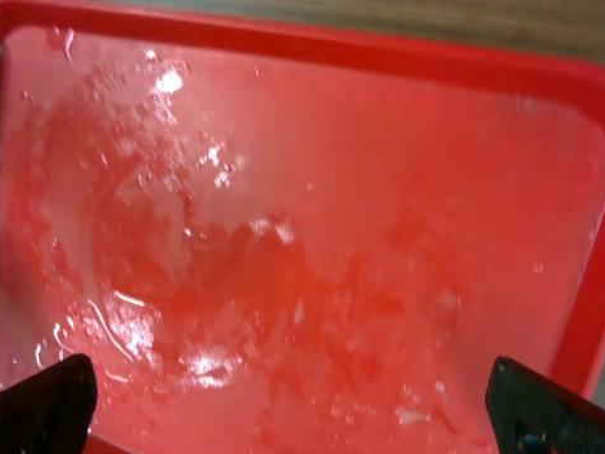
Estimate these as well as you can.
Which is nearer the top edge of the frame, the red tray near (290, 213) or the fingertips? the red tray near (290, 213)
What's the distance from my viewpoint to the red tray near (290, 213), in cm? 23.0 centimeters
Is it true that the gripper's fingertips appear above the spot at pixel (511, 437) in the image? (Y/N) Y
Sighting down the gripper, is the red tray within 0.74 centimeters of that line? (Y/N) N
